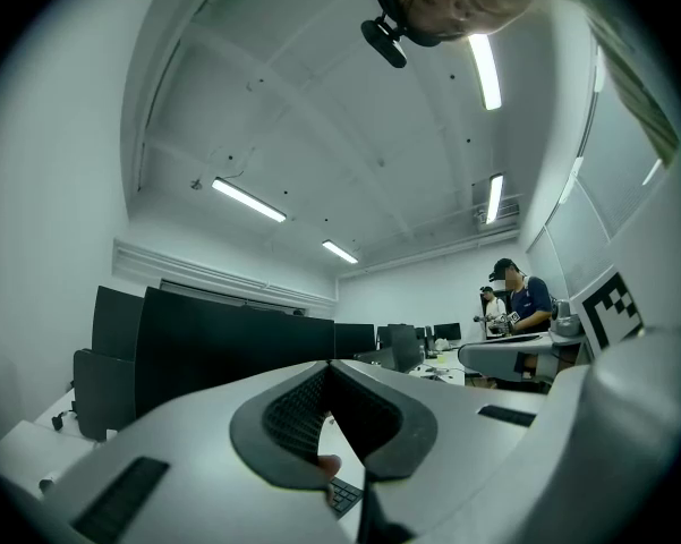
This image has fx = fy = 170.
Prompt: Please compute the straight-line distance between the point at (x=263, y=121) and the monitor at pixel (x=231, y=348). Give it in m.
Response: 2.60 meters

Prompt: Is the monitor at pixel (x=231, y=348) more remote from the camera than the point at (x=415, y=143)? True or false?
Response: False

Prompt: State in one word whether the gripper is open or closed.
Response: Open

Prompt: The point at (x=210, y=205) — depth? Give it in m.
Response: 2.67 meters

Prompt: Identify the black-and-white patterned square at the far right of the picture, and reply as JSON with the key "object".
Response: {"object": "fiducial marker"}

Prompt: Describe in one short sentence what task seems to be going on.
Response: Someone seems to be using a hand-held gripper at a desk in an office, but the exact task isn't clear.

